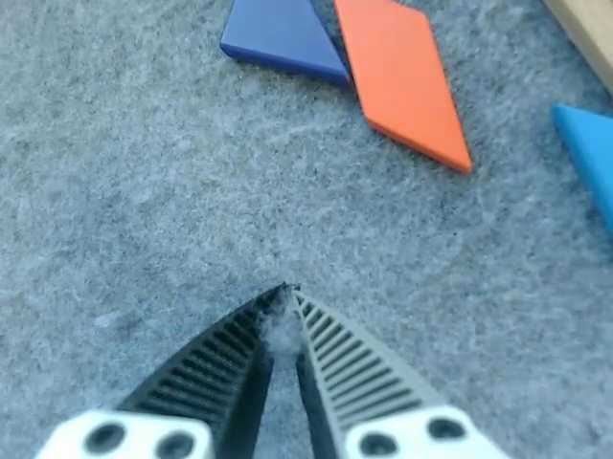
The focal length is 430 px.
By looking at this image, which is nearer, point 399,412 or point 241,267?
point 399,412

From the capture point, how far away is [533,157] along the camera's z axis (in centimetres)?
12.4

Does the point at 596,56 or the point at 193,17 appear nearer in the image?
the point at 596,56

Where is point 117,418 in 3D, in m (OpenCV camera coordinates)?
(-0.032, 0.032, 0.074)

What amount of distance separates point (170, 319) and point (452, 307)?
95mm

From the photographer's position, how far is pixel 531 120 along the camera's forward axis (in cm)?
12.5

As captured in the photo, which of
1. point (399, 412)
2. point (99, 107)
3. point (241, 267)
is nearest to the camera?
point (399, 412)

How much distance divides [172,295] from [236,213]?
1.46 inches

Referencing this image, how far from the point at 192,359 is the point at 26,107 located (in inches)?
5.82

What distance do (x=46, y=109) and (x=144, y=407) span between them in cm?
14.7

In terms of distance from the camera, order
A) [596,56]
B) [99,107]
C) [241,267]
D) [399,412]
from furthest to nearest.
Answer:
[99,107] > [241,267] > [596,56] > [399,412]

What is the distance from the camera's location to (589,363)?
11.6 cm

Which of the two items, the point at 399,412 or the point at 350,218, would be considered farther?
the point at 350,218

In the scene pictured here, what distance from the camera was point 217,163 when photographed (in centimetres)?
15.2

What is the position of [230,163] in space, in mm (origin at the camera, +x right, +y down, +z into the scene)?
(-26, -23, 151)

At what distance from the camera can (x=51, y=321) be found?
167mm

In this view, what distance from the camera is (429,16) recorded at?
13.6cm

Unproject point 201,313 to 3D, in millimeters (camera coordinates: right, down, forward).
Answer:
(-36, 28, 150)

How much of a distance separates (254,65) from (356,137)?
4.6cm

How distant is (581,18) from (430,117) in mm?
46

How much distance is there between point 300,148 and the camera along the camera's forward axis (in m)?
0.144

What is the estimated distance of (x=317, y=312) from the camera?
0.110 m

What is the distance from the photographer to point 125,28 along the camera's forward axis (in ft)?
0.552
